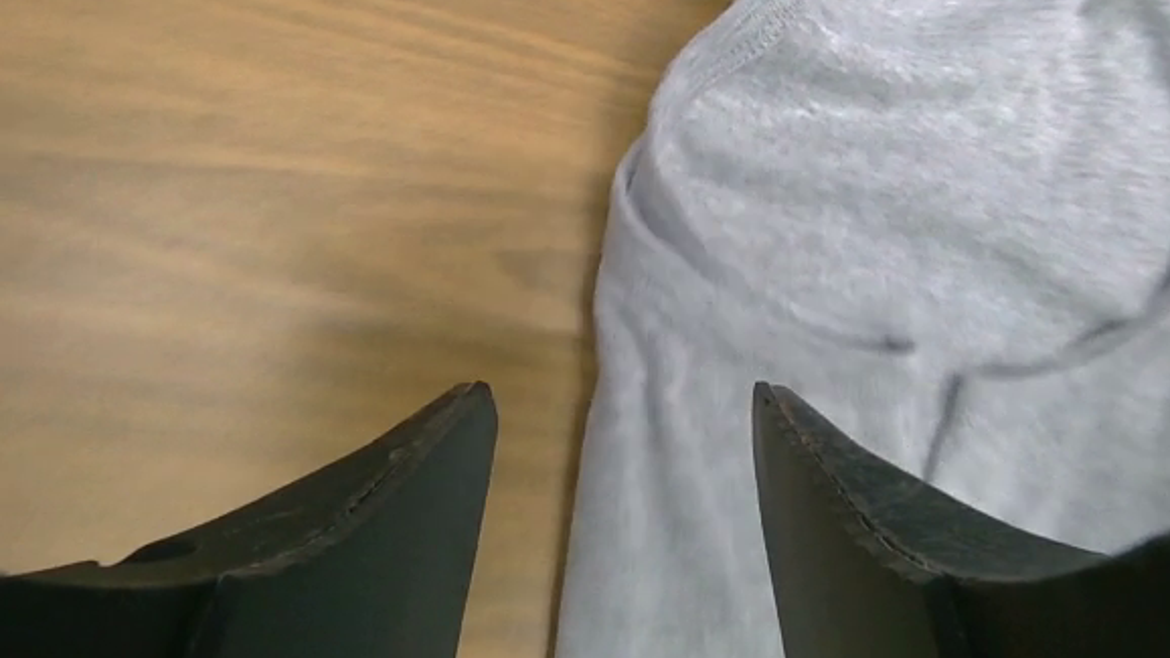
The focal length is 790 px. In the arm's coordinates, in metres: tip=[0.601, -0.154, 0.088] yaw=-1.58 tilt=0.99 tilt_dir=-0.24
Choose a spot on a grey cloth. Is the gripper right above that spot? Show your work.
Grey cloth: pixel (911, 181)
Spot straight below the gripper: (558, 389)
Error right in the image: about 0.102 m
Error up in the image: about 0.060 m
Image right, in the arm's axes = (cos(yaw), sin(yaw)) = (cos(-1.58), sin(-1.58)) = (-0.009, -1.000)
Image up, in the arm's axes = (-sin(yaw), cos(yaw)) = (1.000, -0.009)
Move = error right * image right + error up * image up = 0.102 * (-0.009, -1.000) + 0.060 * (1.000, -0.009) = (0.059, -0.103) m
Goal = tip + move = (0.601, -0.154) + (0.059, -0.103) = (0.660, -0.257) m
Distance to move = sqrt(0.059^2 + (-0.103)^2) = 0.119 m
Lined up (within 0.02 m)? 0.119 >= 0.02, so no
